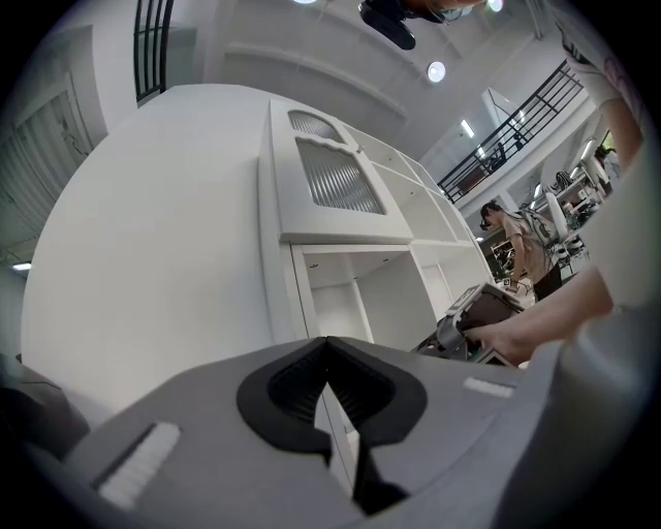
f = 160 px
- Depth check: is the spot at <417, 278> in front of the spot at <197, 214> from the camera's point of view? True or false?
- true
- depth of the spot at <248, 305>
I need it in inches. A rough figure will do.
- about 14 inches
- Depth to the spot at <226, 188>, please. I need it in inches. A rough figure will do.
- about 19 inches
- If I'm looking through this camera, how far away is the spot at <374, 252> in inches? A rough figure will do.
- about 11 inches
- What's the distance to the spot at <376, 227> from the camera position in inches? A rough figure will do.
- about 11 inches
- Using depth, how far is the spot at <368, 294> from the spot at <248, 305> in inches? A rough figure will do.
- about 14 inches
